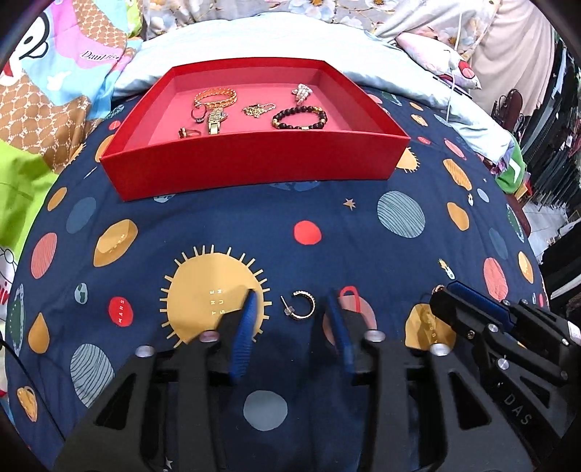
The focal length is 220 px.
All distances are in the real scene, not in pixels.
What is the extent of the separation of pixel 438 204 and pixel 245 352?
0.705ft

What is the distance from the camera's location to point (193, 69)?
0.788 feet

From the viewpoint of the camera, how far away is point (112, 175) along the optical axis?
122mm

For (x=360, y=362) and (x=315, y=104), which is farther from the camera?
(x=315, y=104)

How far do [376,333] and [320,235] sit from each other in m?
0.087

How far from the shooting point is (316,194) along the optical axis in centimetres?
17.2

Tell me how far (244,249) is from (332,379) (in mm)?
97

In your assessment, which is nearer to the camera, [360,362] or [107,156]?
[360,362]

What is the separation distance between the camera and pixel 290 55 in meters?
0.319

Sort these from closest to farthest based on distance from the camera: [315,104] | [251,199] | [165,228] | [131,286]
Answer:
[131,286] < [165,228] < [251,199] < [315,104]

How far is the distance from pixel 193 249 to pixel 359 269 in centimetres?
11.1

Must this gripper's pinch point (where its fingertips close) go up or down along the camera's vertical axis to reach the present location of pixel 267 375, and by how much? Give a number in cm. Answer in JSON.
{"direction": "down", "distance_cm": 4.0}

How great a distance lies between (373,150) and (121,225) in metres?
0.206

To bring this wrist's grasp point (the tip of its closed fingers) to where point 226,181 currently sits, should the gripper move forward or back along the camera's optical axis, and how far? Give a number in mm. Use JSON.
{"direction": "forward", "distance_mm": 30}

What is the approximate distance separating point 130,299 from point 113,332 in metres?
0.026

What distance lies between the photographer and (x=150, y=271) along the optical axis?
123 mm

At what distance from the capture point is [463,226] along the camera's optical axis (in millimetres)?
180

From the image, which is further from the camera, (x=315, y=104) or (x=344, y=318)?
(x=315, y=104)

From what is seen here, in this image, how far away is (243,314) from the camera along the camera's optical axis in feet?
0.313

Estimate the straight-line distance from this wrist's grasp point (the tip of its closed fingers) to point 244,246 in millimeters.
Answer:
43

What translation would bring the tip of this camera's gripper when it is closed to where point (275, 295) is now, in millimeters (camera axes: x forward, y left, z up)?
(-2, 9, -1)

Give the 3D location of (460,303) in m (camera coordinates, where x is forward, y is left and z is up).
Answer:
(0.099, -0.099, -0.040)

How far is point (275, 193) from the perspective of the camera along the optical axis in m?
0.167

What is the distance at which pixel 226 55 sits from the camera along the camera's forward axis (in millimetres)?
294

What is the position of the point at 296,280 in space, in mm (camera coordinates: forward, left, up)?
(135, -4, -27)

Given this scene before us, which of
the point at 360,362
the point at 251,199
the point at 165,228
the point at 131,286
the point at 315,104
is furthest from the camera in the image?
the point at 315,104

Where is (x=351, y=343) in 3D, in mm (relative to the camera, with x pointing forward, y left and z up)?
(74, -23, -40)
